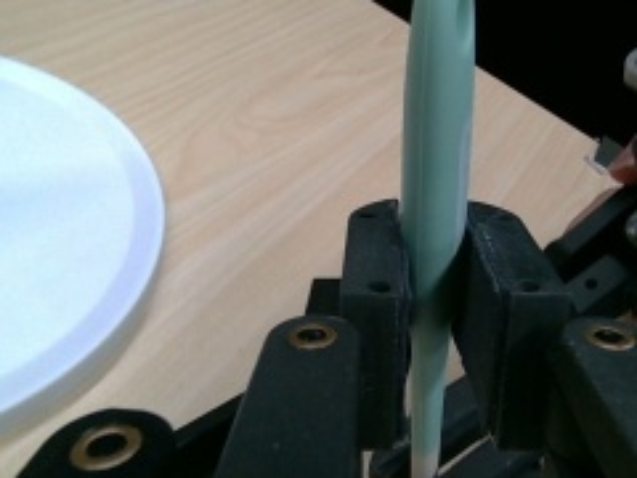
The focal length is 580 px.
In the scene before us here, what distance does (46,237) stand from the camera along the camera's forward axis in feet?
0.813

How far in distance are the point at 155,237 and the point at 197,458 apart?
0.639 feet

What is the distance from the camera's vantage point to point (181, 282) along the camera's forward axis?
0.860 ft

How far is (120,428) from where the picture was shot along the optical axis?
6.5cm

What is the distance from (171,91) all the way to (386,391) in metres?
0.300

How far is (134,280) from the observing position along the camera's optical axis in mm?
243

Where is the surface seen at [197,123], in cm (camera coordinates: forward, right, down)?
(33.5, -6.6, -6.4)

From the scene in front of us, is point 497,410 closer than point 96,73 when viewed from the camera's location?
Yes

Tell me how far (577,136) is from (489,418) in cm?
42.4

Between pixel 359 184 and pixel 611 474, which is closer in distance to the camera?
pixel 611 474

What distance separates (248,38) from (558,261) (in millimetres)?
303

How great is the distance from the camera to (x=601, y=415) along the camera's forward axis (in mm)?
60

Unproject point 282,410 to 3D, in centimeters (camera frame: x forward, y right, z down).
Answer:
(6.3, -0.4, 1.9)

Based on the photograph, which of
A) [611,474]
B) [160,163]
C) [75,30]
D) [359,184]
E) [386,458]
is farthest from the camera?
[75,30]

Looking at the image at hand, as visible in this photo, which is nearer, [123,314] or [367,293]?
[367,293]

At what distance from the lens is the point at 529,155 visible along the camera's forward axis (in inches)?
16.15

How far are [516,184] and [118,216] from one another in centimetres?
25.1

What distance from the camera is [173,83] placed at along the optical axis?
353 millimetres

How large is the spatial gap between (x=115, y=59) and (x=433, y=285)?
0.310 metres

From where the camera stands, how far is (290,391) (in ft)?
0.216

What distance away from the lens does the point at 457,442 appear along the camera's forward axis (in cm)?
15.4

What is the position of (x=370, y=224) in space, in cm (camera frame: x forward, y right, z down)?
(10.5, 1.0, -0.3)

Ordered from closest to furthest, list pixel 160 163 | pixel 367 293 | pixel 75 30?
pixel 367 293, pixel 160 163, pixel 75 30
